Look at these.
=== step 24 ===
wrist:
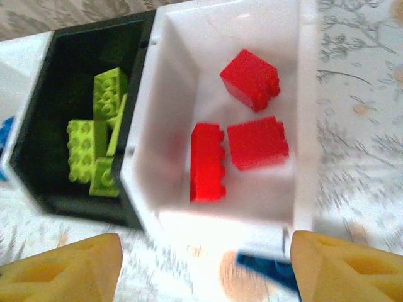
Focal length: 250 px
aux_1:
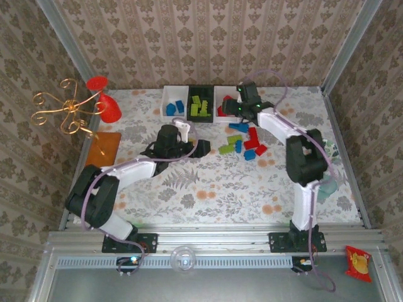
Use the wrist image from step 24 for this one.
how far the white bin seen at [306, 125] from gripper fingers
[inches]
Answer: 3.3 inches
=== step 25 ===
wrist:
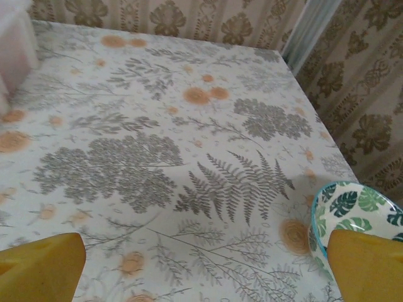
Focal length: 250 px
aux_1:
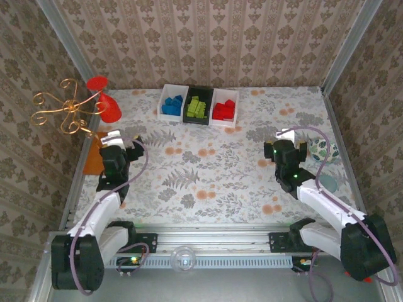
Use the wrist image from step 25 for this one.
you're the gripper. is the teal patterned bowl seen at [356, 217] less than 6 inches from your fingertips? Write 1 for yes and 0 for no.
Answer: 0
